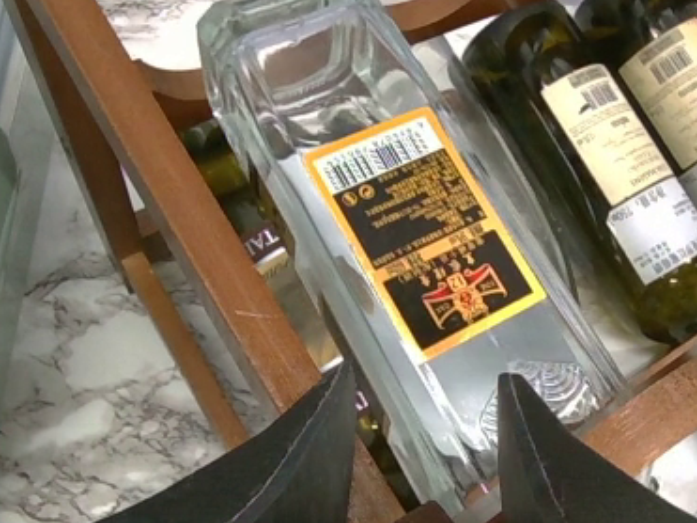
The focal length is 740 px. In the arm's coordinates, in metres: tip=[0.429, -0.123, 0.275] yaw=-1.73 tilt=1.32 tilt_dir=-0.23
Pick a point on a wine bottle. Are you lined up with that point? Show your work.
Wine bottle: at (416, 232)
Going straight down, the gripper lands at: (397, 430)
Gap right in the image ≈ 0.003 m
Gap up in the image ≈ 0.055 m
Image right, in the arm's axes = (cos(yaw), sin(yaw)) = (cos(-1.73), sin(-1.73)) = (-0.159, -0.987)
Image up, in the arm's axes = (-sin(yaw), cos(yaw)) = (0.987, -0.159)
Move = gap right × image right + gap up × image up = 0.003 × (-0.159, -0.987) + 0.055 × (0.987, -0.159) = (0.054, -0.012) m
Target = tip + move = (0.429, -0.123) + (0.054, -0.012) = (0.483, -0.135) m
Distance to move = √(0.054² + (-0.012)²) = 0.055 m
Lined up (within 0.02 m)? 0.055 ≥ 0.02, so no
